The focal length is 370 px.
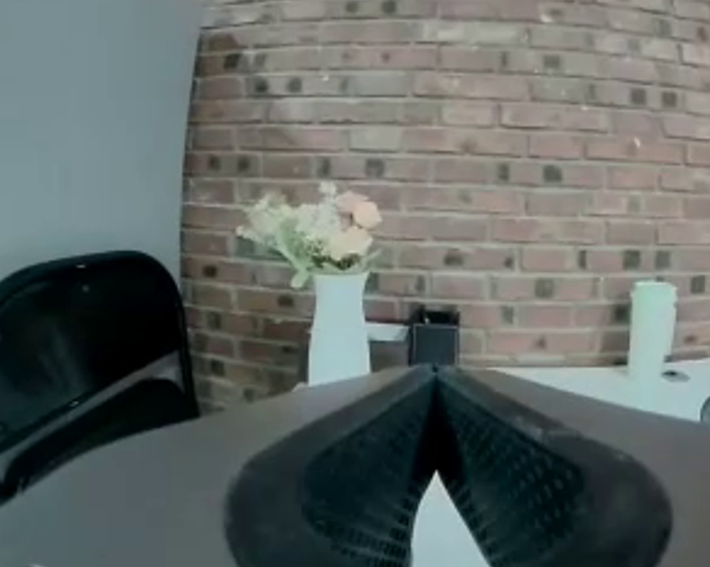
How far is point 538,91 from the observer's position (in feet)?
1.974

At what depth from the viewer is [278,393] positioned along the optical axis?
872 mm

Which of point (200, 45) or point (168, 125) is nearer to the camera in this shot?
point (168, 125)

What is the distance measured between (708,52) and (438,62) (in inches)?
25.62

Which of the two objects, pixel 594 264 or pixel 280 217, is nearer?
pixel 280 217

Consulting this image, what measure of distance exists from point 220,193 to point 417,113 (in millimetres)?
467

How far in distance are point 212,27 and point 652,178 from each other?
106.2 centimetres

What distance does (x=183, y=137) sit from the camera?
71.2cm

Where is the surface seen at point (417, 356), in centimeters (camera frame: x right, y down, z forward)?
(11.2, 13.7, 68.6)

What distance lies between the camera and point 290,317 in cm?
82.4

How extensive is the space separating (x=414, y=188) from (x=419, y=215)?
0.055 meters

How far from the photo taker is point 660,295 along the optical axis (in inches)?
21.65

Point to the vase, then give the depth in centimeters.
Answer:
(339, 332), 53.2 centimeters

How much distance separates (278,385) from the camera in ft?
2.855

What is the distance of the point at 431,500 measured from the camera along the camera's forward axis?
0.424 metres

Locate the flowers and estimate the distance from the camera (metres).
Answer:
(314, 234), 0.470 metres

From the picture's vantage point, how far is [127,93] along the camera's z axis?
0.542 meters

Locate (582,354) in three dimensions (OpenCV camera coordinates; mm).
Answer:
(472, 171, 702)

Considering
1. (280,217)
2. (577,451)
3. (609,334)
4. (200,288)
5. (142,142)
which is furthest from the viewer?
(200,288)
